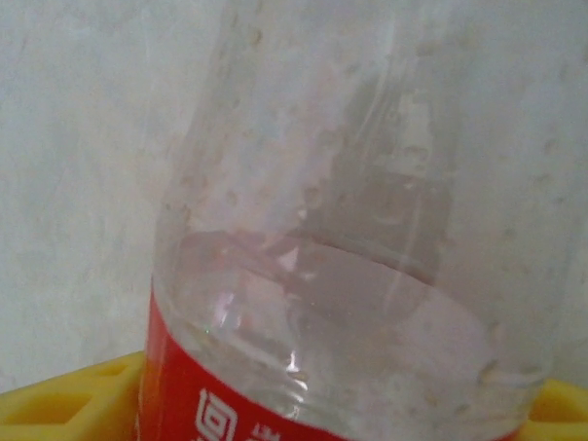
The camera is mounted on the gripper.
**Question:** How far is it from the bottle at pixel x=372, y=236 over to pixel x=114, y=224? Use m.
**Answer:** 0.081 m

**Question:** How far does pixel x=109, y=292 sit from pixel x=473, y=57? Use m.
**Answer:** 0.124 m

**Question:** So how far is pixel x=246, y=108 from pixel x=505, y=45? Use m.
**Answer:** 0.061 m

